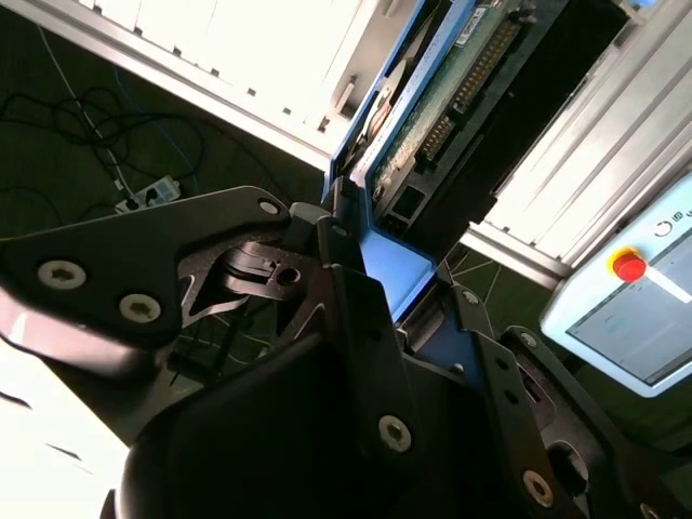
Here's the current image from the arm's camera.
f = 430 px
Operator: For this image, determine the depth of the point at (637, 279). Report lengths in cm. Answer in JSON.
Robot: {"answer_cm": 45.6}
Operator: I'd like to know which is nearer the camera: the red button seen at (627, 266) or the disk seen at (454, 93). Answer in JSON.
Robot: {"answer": "disk"}
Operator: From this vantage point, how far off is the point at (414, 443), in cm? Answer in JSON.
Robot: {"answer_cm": 6.7}
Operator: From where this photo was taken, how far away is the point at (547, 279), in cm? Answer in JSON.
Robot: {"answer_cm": 52.6}
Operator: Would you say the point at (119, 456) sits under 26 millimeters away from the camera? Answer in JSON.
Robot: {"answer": false}
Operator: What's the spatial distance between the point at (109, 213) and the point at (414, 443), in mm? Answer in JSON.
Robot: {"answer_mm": 1589}
